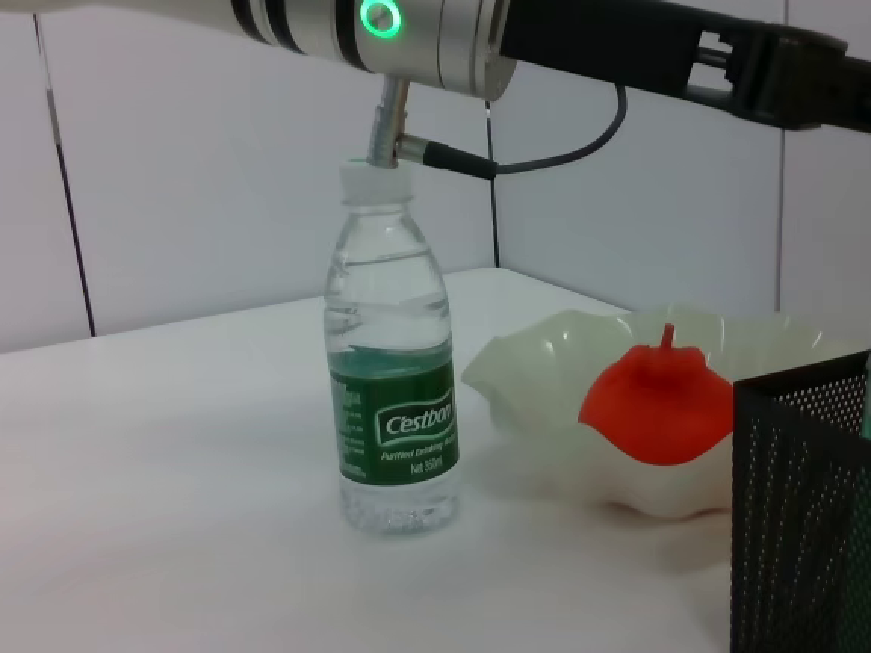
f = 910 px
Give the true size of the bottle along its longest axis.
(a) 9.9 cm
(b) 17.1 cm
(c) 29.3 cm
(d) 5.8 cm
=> b
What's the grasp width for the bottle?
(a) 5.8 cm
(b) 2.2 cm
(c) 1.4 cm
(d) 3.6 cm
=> a
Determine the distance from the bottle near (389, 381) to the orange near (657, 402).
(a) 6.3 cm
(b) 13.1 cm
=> b
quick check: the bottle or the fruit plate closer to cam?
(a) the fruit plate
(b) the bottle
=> b
